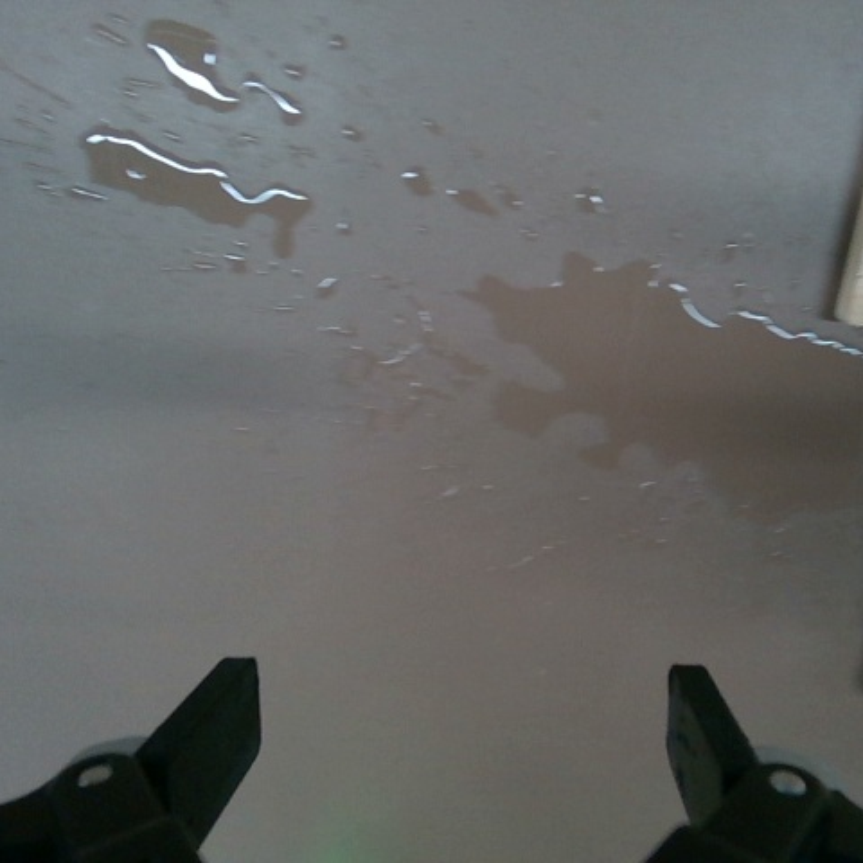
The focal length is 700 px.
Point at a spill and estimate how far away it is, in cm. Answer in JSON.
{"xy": [126, 162], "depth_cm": 36.0}
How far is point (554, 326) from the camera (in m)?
0.392
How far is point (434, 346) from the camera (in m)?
0.396
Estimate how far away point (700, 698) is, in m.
0.133
